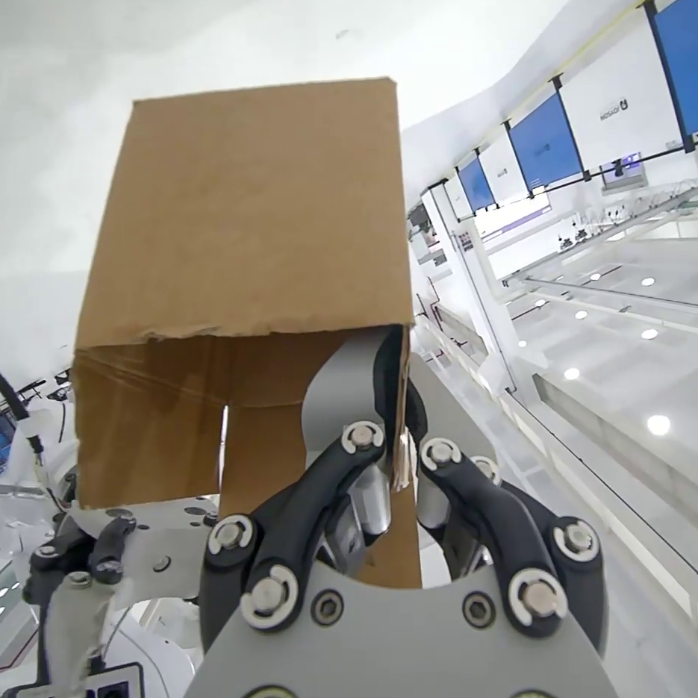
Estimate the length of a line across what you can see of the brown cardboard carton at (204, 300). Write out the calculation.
Physical span: about 9.8 cm
Opposite edges: (83, 306), (410, 291)
Span in the image = sqrt((410 - 83)^2 + (306 - 291)^2) = 327 px
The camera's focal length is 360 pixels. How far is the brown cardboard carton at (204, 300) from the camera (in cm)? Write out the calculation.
Depth = focal length * physical span / span in the image = 360 * 9.8 / 327 = 10.8 cm
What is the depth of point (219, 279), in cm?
10.4
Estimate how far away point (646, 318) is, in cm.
556.0
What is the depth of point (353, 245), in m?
0.107
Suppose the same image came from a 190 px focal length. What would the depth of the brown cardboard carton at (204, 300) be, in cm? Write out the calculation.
Depth = focal length * physical span / span in the image = 190 * 9.8 / 327 = 5.7 cm
